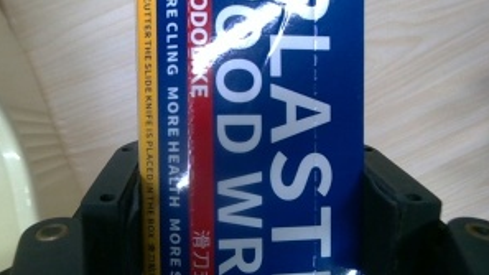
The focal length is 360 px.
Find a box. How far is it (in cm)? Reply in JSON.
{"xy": [249, 9], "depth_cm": 8.2}
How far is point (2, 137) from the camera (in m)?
0.180
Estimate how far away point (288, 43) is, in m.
0.083
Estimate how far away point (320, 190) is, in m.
0.085
